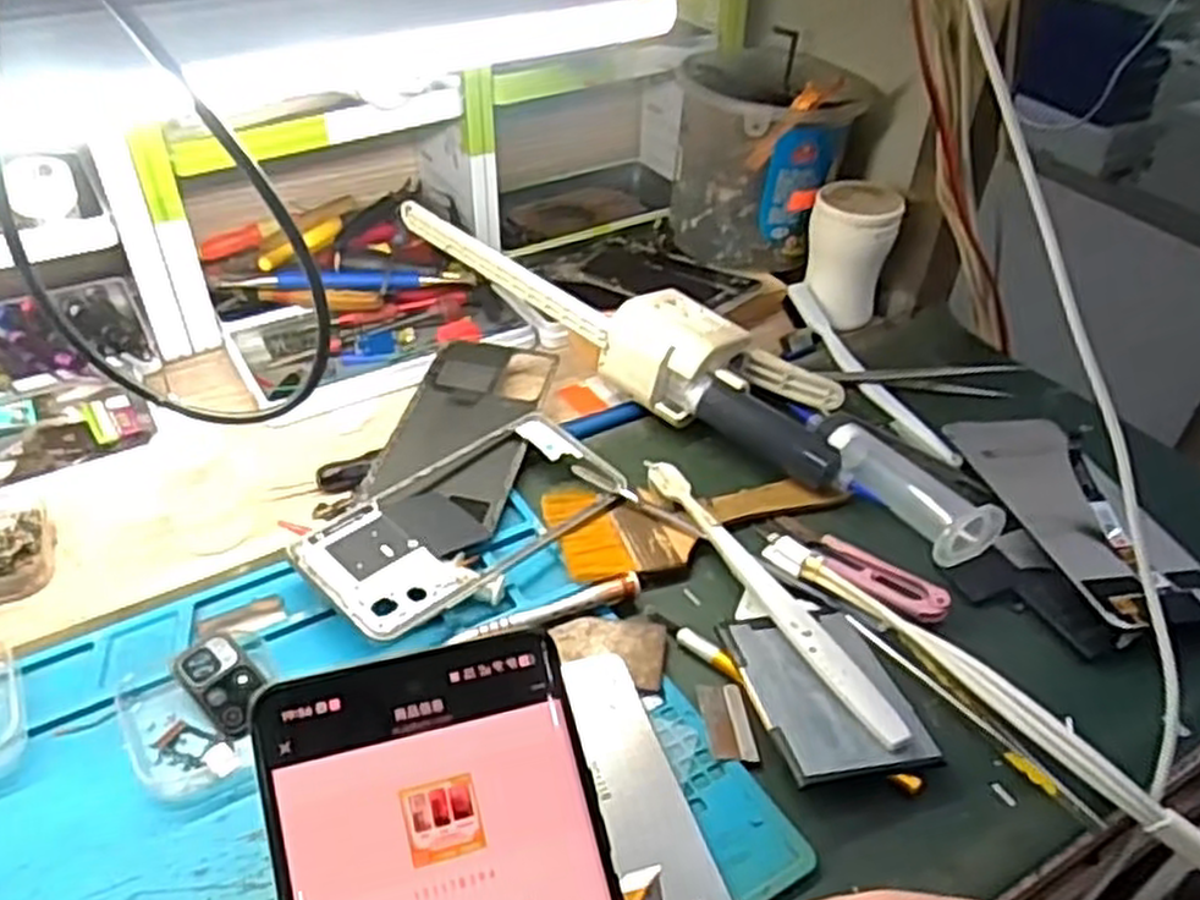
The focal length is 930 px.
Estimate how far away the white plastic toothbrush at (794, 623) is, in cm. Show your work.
Edge pixels: (652, 462), (903, 745)
True size parallel to the image plane ~ 17.6 cm
Apparent size = sqrt((903 - 652)**2 + (745 - 462)**2) = 378 px
Distance from the camera = focal length * true size / apparent size = 930 * 17.6 / 378 = 43.3 cm
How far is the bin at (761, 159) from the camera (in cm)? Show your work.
Edge pixels: (772, 45), (772, 272)
True size parallel to the image plane ~ 15.7 cm
Apparent size = 272 - 45 = 227 px
Distance from the camera = focal length * true size / apparent size = 930 * 15.7 / 227 = 64.3 cm
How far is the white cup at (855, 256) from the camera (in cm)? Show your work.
Edge pixels: (879, 184), (834, 328)
True size parallel to the image plane ~ 9.8 cm
Apparent size = sqrt((879 - 834)**2 + (328 - 184)**2) = 151 px
Distance from the camera = focal length * true size / apparent size = 930 * 9.8 / 151 = 60.4 cm
